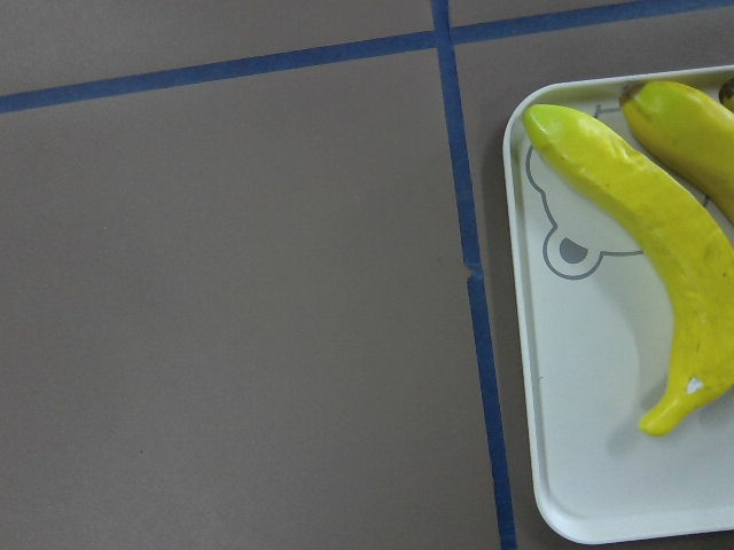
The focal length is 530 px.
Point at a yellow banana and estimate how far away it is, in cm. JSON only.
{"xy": [689, 251], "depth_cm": 28.3}
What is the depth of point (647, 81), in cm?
29.5
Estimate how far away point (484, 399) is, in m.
0.319
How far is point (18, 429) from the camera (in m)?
0.327
